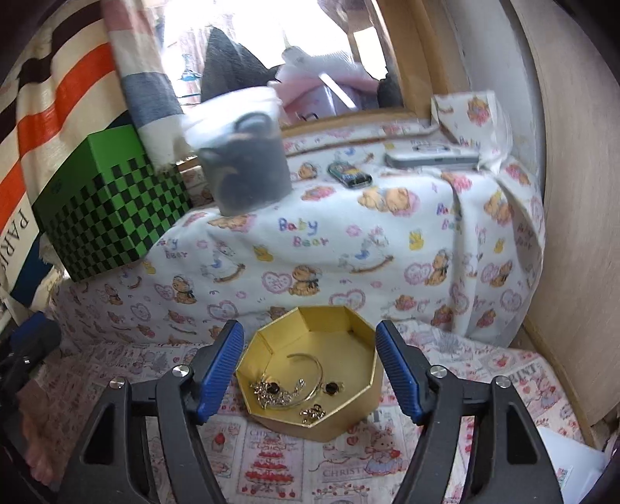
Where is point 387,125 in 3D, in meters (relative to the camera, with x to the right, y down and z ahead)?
(0.095, -0.168, 0.249)

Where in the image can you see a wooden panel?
(573, 232)

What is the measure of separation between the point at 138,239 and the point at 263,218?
0.419 feet

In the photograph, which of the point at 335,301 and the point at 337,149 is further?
the point at 337,149

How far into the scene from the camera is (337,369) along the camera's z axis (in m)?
0.202

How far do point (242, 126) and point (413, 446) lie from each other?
0.279m

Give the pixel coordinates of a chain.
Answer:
[285,399]

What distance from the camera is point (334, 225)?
0.595ft

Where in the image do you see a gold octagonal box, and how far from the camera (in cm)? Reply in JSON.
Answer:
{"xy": [321, 426], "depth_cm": 13.1}

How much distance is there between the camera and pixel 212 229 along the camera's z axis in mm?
193

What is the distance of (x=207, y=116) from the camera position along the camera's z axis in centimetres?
15.0

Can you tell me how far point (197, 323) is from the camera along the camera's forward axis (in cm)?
25.4

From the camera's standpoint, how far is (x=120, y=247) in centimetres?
17.6

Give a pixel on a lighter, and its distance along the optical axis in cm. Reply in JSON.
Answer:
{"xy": [348, 174], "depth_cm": 19.6}

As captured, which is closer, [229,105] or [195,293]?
[229,105]

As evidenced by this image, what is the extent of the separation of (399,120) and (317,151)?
0.416 ft

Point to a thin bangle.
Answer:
(310, 360)

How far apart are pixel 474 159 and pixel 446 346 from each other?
192mm

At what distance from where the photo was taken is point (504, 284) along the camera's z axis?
8.50 inches

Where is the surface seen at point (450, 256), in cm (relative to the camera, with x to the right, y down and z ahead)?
(13.4, -0.5, 20.1)

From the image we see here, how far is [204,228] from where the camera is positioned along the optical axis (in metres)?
0.195

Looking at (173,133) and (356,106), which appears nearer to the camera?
(173,133)
